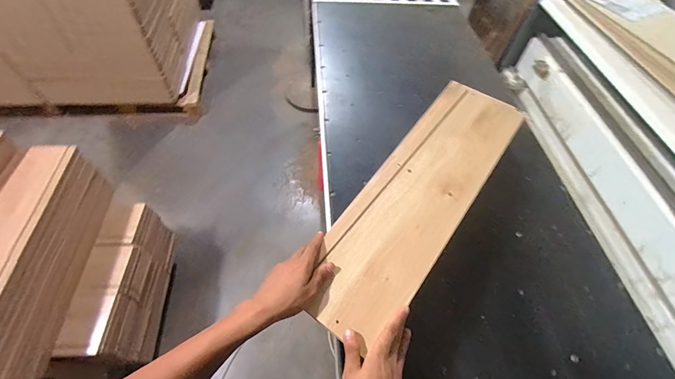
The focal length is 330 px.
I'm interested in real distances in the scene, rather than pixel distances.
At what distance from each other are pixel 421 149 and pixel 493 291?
0.32m

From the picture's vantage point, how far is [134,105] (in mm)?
1964

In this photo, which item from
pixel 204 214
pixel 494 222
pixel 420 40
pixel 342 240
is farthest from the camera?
pixel 204 214

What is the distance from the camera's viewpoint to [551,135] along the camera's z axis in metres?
1.23

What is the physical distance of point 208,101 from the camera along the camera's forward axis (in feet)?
6.93

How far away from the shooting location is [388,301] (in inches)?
20.20

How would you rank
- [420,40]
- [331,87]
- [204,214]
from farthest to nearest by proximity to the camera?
[204,214] → [420,40] → [331,87]

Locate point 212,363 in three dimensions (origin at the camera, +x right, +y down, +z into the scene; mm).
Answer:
(-163, 227, 426)

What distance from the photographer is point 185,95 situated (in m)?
2.03

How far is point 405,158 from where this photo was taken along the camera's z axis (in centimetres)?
68.6

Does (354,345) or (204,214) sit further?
(204,214)

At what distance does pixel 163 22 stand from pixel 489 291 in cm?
216.5

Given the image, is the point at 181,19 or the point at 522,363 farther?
the point at 181,19

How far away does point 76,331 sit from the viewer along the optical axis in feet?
3.07

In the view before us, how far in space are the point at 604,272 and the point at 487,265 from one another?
0.790ft

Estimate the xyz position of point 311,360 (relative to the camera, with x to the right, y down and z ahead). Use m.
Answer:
(-0.098, 0.637, 1.213)

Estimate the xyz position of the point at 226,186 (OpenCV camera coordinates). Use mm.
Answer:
(-675, -16, 1986)

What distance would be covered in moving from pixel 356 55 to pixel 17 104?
6.459 ft

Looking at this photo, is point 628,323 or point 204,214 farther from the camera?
point 204,214

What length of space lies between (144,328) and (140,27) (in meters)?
1.46

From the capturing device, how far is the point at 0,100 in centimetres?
178.3

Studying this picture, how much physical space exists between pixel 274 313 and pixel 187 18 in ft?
7.77

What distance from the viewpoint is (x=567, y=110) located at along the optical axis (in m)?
1.13
